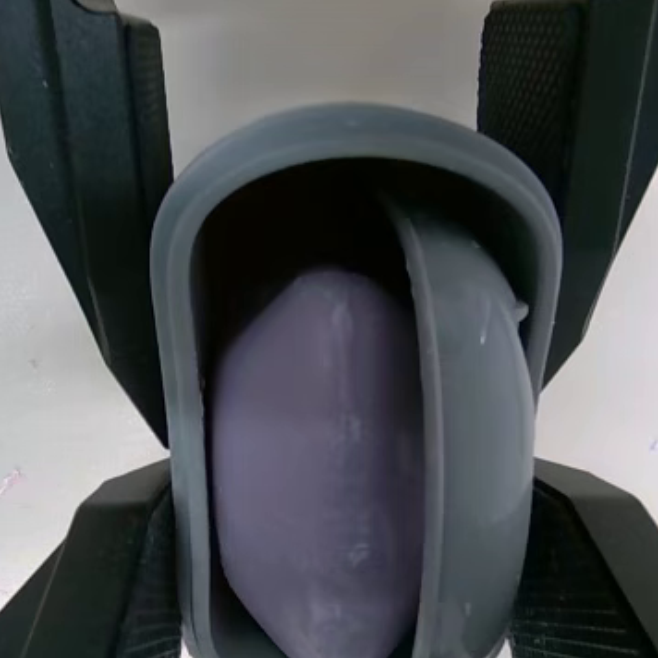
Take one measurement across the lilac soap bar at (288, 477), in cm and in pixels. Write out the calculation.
Actual size ~ 2.1 cm
Edge pixels: (213, 480), (423, 474)
Size in pixels = sqrt((423 - 213)**2 + (480 - 474)**2) = 210 px
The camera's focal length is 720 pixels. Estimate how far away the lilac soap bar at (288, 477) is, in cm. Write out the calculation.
Distance from the camera = focal length * actual size / size in pixels = 720 * 2.1 / 210 = 7.2 cm
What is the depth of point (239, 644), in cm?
8.3
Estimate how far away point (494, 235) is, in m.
0.074
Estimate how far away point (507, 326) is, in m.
0.068
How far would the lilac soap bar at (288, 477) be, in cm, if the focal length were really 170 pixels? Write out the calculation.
Distance from the camera = focal length * actual size / size in pixels = 170 * 2.1 / 210 = 1.7 cm
